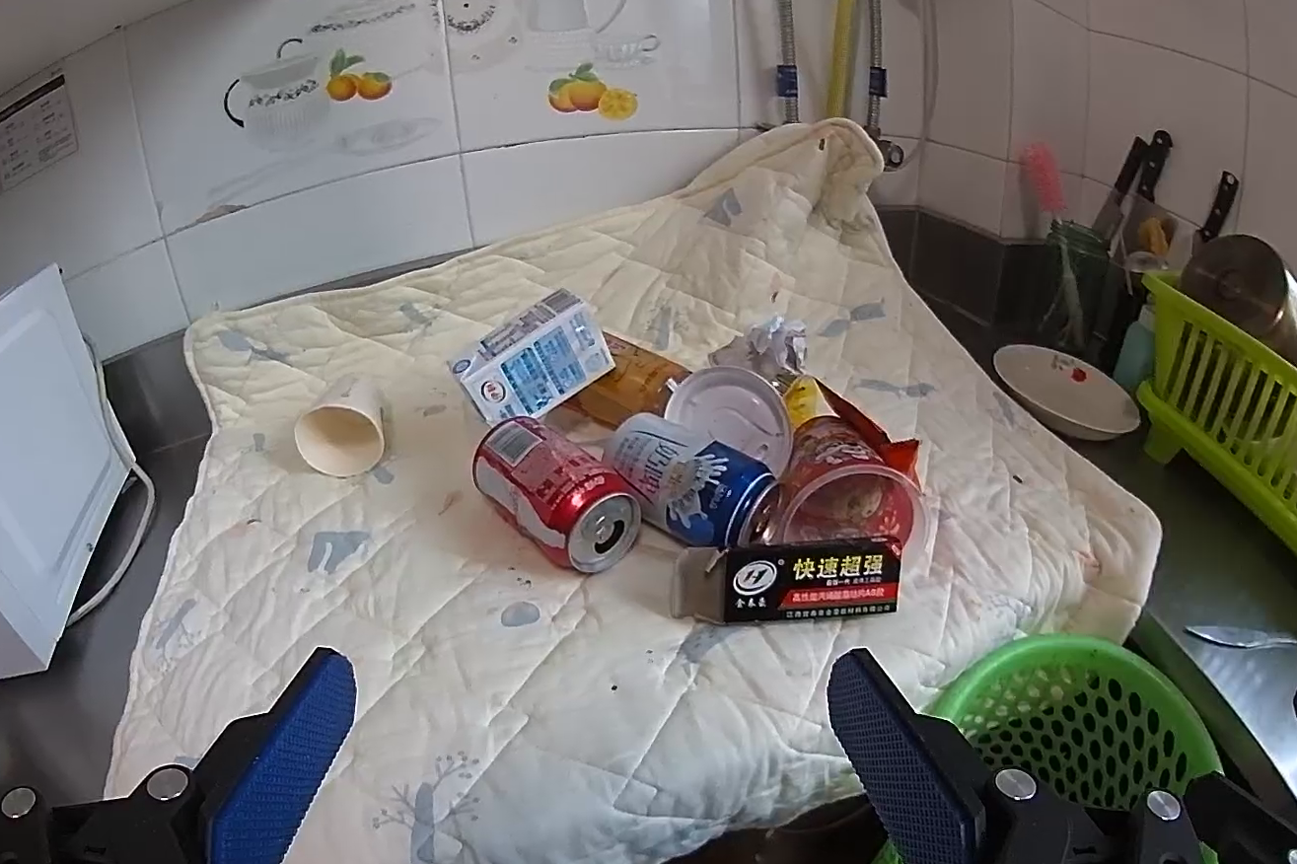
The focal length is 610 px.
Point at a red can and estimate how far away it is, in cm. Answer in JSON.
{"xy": [556, 491], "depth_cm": 35.0}
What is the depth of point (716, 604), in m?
0.324
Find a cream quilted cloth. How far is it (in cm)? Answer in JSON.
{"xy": [545, 741], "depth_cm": 28.7}
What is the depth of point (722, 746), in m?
0.279
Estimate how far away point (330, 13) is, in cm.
41.1
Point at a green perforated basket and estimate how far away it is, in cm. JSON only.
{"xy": [1077, 713], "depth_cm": 33.6}
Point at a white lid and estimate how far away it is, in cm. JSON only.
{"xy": [726, 401], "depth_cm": 42.4}
